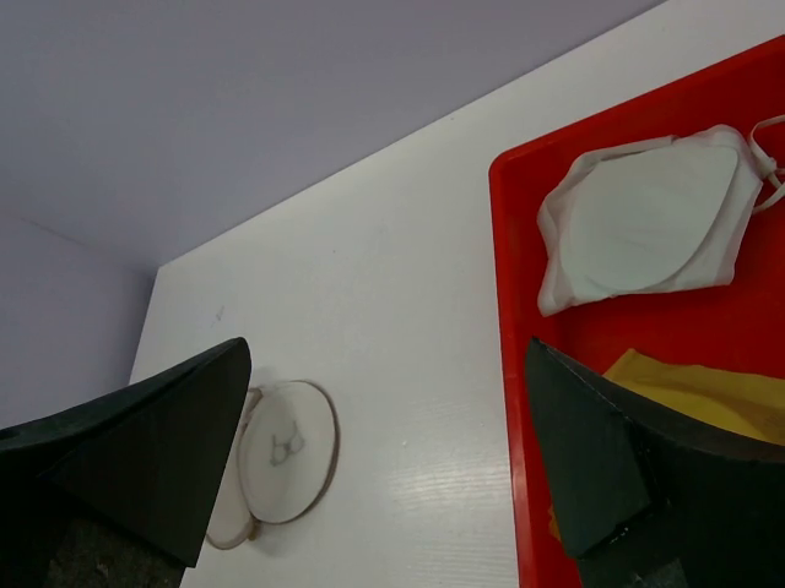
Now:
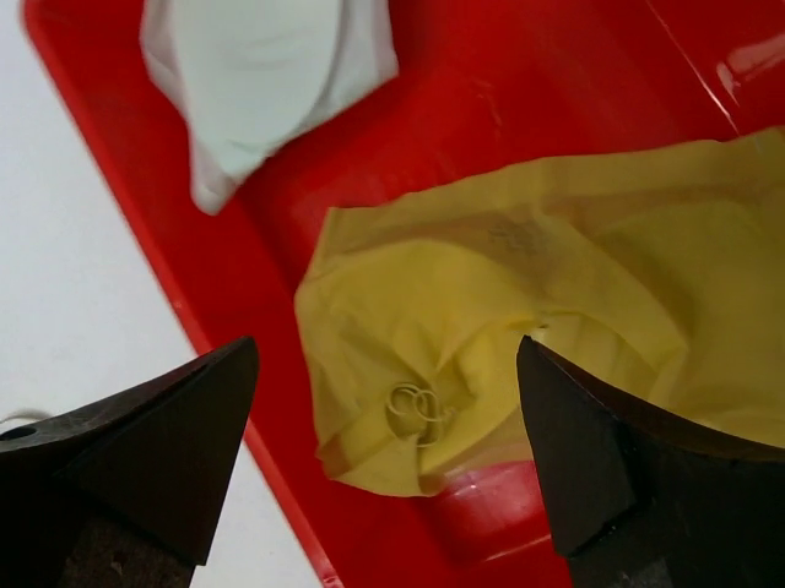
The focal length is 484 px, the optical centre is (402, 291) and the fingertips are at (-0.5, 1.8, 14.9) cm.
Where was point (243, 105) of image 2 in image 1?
[607, 261]
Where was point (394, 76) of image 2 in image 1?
[726, 284]
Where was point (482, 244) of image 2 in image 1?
[759, 424]
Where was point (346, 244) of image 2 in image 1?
[638, 377]
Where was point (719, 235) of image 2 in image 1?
out of view
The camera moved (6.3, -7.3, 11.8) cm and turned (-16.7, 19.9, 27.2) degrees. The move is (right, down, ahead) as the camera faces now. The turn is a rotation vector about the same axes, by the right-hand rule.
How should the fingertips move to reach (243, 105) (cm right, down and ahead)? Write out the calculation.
Same point in image 1: (607, 261)
Lens distortion: small
With the camera's turn undone = (607, 261) rotated by (16.7, -19.9, -27.2) degrees = (372, 70)
Parallax in x = 372 − 243 = 129 px
Pixels from centre = 372 − 402 = -30 px
Depth = (focal length × move right − pixels from centre × move ahead) ÷ parallax = (484 × 6.3 − (-30) × 11.8) ÷ 129 = (3049.2 − (-354)) ÷ 129 = 3403.2 ÷ 129 = 26.4 cm
Right of the camera = (x − centre x) × depth ÷ focal length = (243 − 402) × 26.4 ÷ 484 = -8.7 cm
Down from the camera = (y − centre y) × depth ÷ focal length = (105 − 291) × 26.4 ÷ 484 = -10.1 cm
From the fingertips = (right, down, depth) − fingertips = (-8.7, -10.1, 26.4) − (-0.5, 1.8, 14.9) = (-8.2, -11.9, 11.5) cm
Between the fingers? no
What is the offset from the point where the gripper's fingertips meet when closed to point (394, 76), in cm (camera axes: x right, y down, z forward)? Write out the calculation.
Same point in image 1: (726, 284)
Lens distortion: small
With the camera's turn undone = (726, 284) rotated by (16.7, -19.9, -27.2) degrees = (476, 50)
Parallax in x = 476 − 394 = 82 px
Pixels from centre = 476 − 402 = 74 px
Depth = (focal length × move right − pixels from centre × move ahead) ÷ parallax = (484 × 6.3 − 74 × 11.8) ÷ 82 = (3049.2 − 873.2) ÷ 82 = 2176 ÷ 82 = 26.5 cm
Right of the camera = (x − centre x) × depth ÷ focal length = (394 − 402) × 26.5 ÷ 484 = -0.4 cm
Down from the camera = (y − centre y) × depth ÷ focal length = (76 − 291) × 26.5 ÷ 484 = -11.8 cm
From the fingertips = (right, down, depth) − fingertips = (-0.4, -11.8, 26.5) − (-0.5, 1.8, 14.9) = (0.1, -13.6, 11.6) cm
Between the fingers? no
